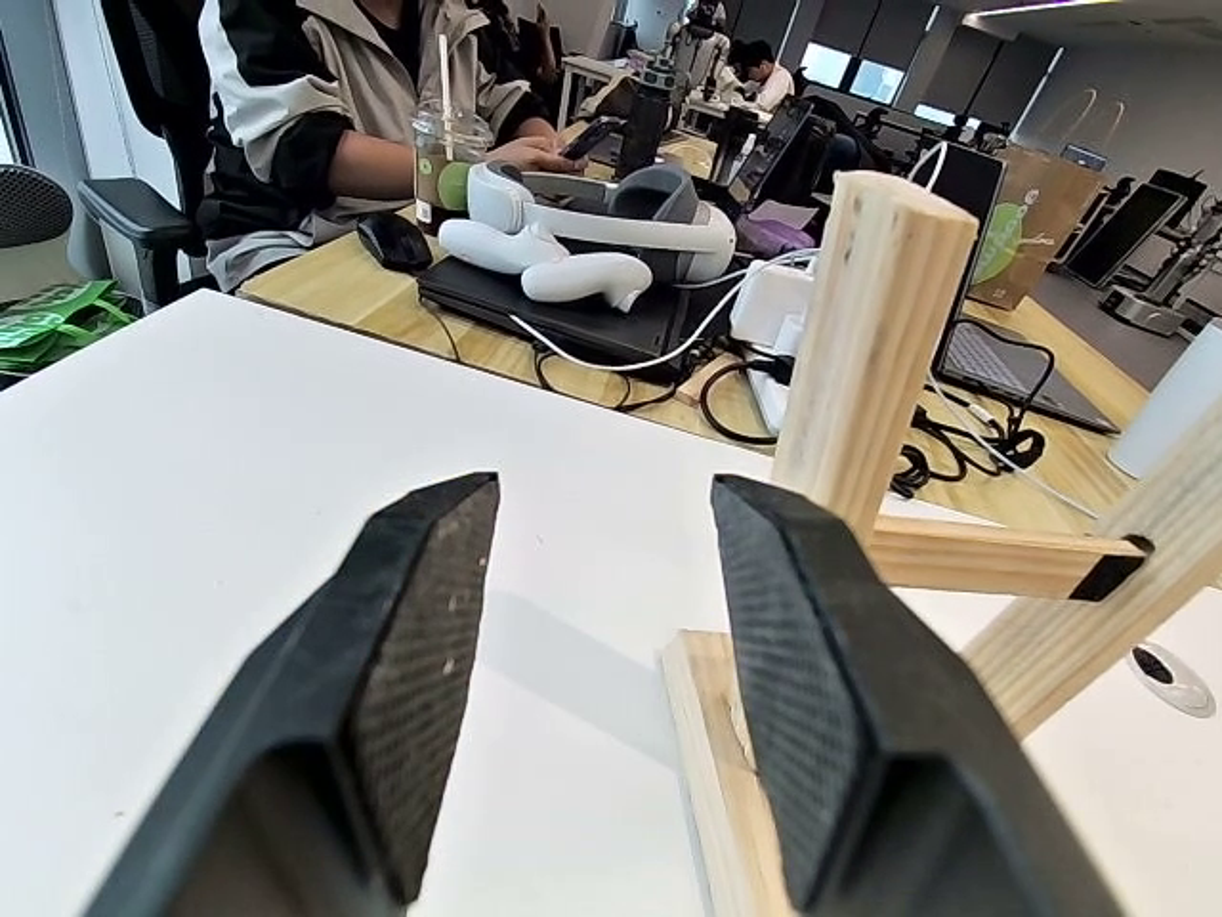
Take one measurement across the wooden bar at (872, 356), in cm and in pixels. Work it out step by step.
Actual size ≈ 3.1 cm
Edge pixels: (805, 336), (925, 373)
Apparent size = √((925 - 805)² + (373 - 336)²) = 126 px
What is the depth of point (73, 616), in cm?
24.1
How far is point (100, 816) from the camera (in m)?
0.192
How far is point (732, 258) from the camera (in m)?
0.667
